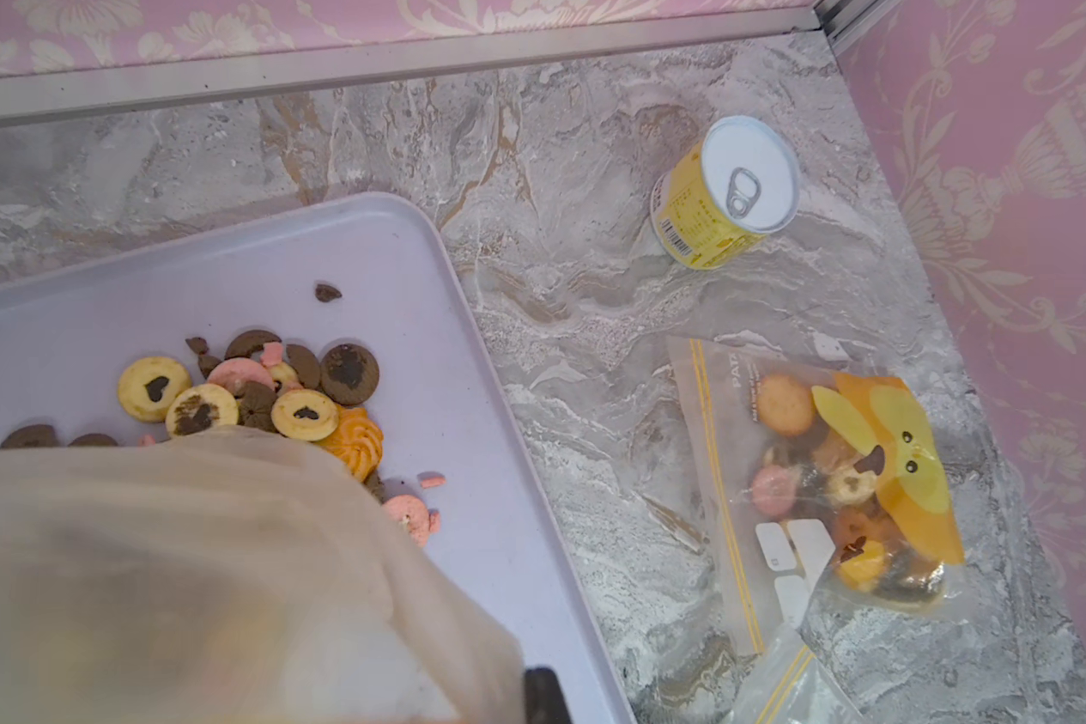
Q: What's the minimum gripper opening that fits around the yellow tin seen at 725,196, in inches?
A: That'd be about 2.7 in.
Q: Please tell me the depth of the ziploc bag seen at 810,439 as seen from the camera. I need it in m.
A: It's 0.385 m away.
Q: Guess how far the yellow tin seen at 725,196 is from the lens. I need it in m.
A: Looks like 0.355 m.
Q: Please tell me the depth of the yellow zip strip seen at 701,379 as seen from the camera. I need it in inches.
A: That's 14.8 in.
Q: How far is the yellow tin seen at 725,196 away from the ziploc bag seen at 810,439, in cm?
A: About 16.1 cm apart.
